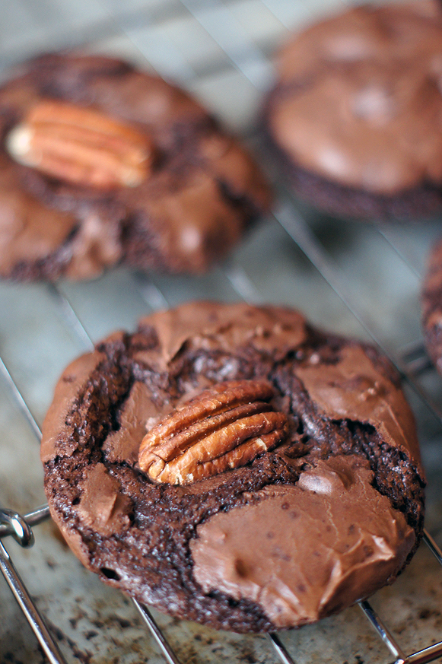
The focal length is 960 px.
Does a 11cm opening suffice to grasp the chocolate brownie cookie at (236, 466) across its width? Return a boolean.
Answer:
True
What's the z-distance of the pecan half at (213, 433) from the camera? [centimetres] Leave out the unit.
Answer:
19.2
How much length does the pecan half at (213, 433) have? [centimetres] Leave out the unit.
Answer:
2.9
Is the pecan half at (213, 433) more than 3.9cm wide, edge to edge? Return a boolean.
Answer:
False
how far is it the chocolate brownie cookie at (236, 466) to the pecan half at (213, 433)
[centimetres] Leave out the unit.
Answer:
0.8
